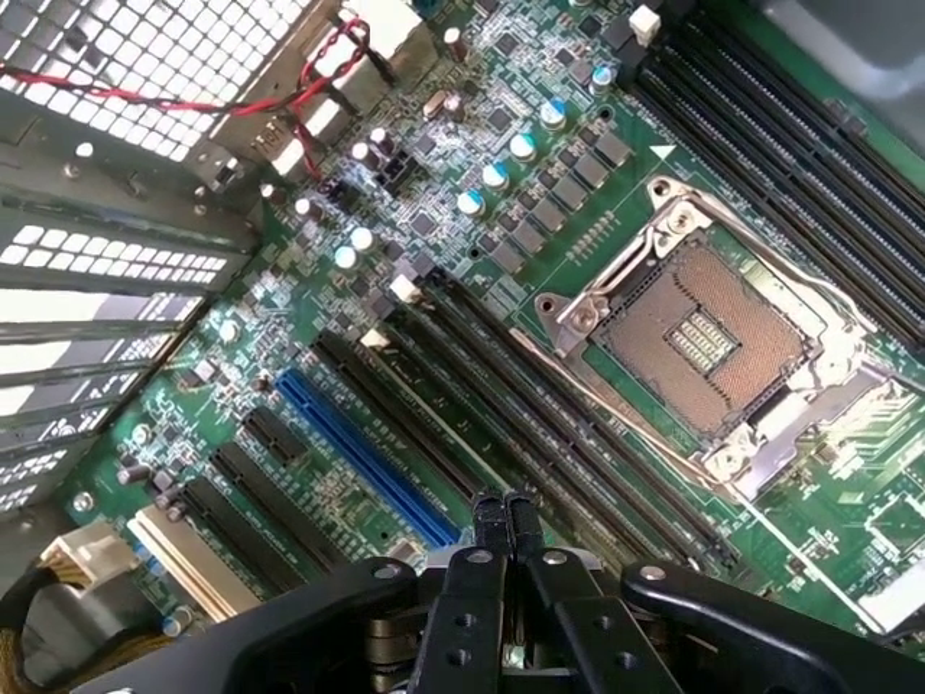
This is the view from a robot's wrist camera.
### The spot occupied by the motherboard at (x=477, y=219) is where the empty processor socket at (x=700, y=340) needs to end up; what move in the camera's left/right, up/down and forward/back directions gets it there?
0.08 m to the left / 0.04 m up / 0.01 m forward

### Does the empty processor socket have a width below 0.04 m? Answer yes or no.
no

